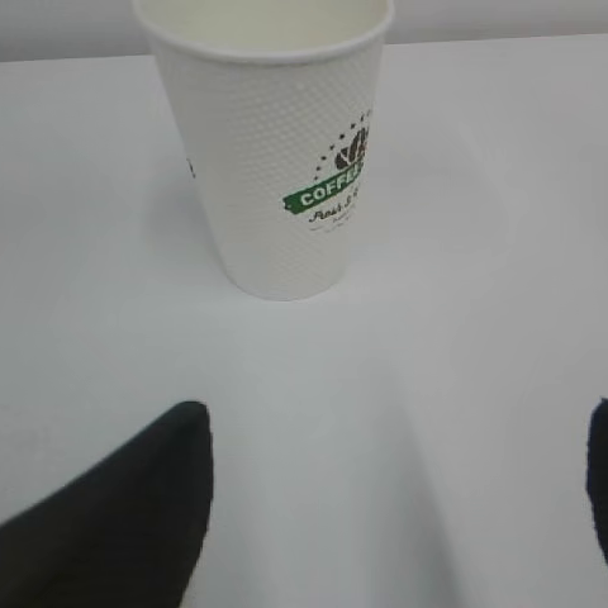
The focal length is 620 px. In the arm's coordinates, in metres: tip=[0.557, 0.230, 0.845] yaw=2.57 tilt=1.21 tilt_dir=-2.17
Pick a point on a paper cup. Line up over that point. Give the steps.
Paper cup: pixel (272, 141)
Spot straight below the gripper: below the image
Gap right in the image: about -0.042 m
Gap up in the image: about 0.115 m
Image right, in the arm's axes = (cos(yaw), sin(yaw)) = (cos(2.57), sin(2.57)) = (-0.841, 0.541)
Image up, in the arm's axes = (-sin(yaw), cos(yaw)) = (-0.541, -0.841)
Move = gap right * image right + gap up * image up = -0.042 * (-0.841, 0.541) + 0.115 * (-0.541, -0.841) = (-0.027, -0.119) m
Goal = tip + move = (0.557, 0.230) + (-0.027, -0.119) = (0.530, 0.111) m
Distance to move = sqrt((-0.027)^2 + (-0.119)^2) = 0.122 m
Already lined up (within 0.02 m)? 0.122 >= 0.02, so no
